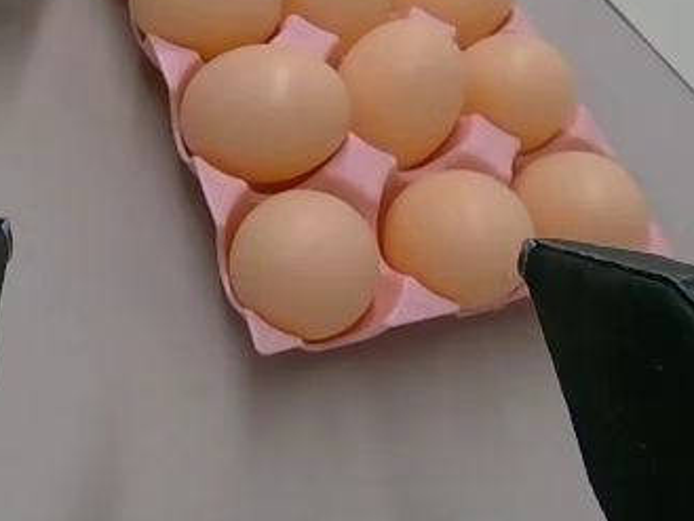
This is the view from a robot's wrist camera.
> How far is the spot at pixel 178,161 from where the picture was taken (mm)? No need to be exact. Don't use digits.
two hundred sixty-two millimetres
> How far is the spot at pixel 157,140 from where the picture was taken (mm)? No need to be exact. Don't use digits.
two hundred sixty-three millimetres
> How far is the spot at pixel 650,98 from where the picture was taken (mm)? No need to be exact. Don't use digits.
three hundred fifty-nine millimetres
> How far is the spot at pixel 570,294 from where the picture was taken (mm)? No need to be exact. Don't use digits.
ninety-nine millimetres
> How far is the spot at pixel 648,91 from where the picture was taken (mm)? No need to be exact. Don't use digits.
three hundred sixty-one millimetres
